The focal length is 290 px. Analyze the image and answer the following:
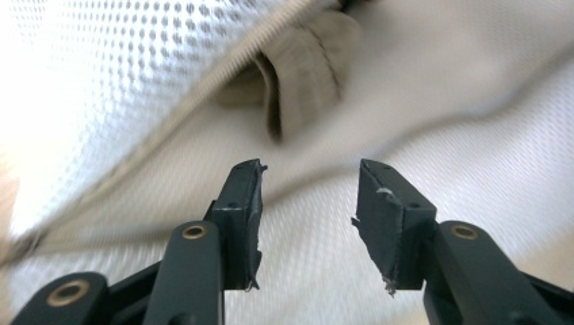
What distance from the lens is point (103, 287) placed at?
5.3 centimetres

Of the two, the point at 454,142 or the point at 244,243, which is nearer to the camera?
the point at 244,243

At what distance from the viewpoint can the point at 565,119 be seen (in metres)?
0.18

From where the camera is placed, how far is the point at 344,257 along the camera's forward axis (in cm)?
14.2

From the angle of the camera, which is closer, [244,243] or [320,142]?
[244,243]

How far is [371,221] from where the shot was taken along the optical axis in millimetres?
89

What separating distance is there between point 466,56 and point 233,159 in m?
0.18

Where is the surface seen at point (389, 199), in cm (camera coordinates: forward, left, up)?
(7.8, -2.7, -1.0)

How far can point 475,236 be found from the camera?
65 mm

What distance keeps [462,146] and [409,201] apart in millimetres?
128

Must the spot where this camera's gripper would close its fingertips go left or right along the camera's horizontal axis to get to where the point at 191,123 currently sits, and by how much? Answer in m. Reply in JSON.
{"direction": "left", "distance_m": 0.064}

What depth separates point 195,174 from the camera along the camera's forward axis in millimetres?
158

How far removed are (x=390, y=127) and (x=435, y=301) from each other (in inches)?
5.04

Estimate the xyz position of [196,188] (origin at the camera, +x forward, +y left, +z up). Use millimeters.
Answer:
(153, 47, -14)

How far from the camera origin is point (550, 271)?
5.44 inches

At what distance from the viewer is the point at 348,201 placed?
0.15 metres

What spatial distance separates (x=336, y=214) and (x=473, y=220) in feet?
0.23

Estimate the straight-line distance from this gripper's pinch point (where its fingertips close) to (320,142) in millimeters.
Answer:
62

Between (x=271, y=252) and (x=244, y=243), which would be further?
(x=271, y=252)

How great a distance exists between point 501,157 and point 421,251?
0.462ft

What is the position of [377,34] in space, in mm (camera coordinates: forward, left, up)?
(217, -67, 95)

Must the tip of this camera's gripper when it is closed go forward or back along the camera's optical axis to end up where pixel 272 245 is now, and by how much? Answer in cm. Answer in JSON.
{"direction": "forward", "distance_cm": 3.1}

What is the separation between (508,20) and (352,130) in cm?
17.6

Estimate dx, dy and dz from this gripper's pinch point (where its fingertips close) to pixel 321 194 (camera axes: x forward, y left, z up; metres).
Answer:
(0.044, -0.009, -0.009)

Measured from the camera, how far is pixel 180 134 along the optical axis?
0.543 feet

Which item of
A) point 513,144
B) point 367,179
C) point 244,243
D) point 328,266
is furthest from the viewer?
point 513,144

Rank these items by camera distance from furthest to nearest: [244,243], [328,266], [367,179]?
[328,266], [367,179], [244,243]
